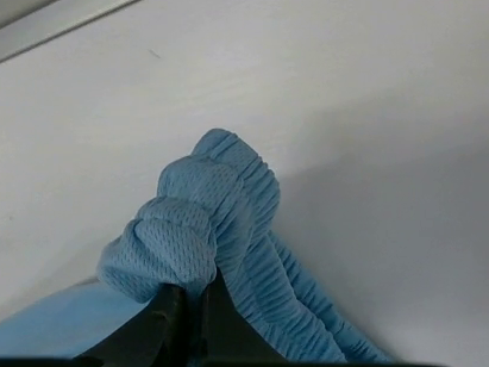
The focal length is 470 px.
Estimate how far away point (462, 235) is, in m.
0.223
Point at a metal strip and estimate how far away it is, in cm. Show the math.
Pixel: (64, 12)
Endpoints: (43, 7), (56, 37)
Size in the image = √((56 - 43)² + (37 - 7)²) = 33 px
Real size ≈ 2.1 cm
Depth = focal length · real size / size in the image = 470 · 2.1 / 33 = 29.9 cm
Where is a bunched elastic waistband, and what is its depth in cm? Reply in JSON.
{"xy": [200, 222], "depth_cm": 14.0}
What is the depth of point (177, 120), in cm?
27.1
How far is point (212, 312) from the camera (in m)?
0.102
